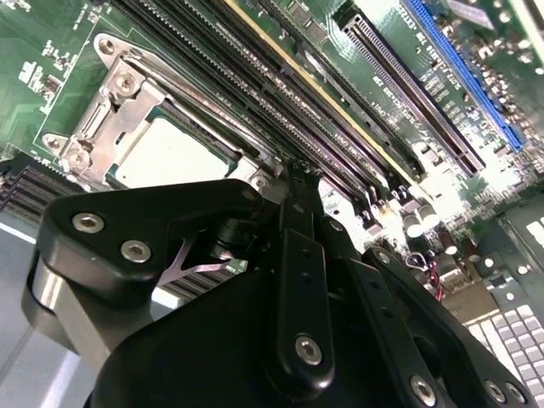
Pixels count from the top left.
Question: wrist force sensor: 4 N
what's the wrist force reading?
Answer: The wrist force sensor reads 4 N.

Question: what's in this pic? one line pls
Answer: A black robot gripper is held over a green computer motherboard with a CPU socket and long memory slots.

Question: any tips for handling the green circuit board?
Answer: Hold it by the edges, ground yourself first.

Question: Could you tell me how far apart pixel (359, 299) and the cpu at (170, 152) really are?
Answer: ~101 millimetres

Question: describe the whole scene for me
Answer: A black multi-link gripper with silver screws fills the lower middle of the view. Behind it is a green circuit board with a metal-framed processor socket, rows of long black slots and a blue slot near the upper right. A grey surface shows at the lower left, and part of what looks like a keyboard is at the right edge.

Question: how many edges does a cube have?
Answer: A cube has 12 edges.

